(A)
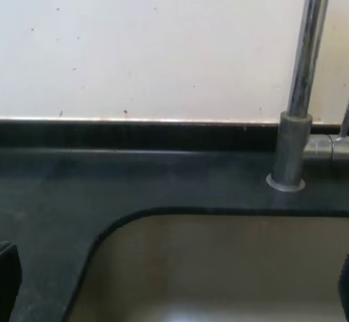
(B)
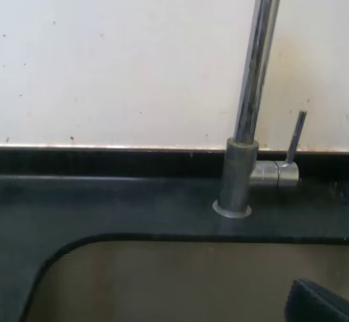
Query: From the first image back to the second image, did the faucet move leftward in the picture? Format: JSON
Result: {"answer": "yes"}
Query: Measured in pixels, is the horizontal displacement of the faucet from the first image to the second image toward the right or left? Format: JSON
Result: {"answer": "left"}
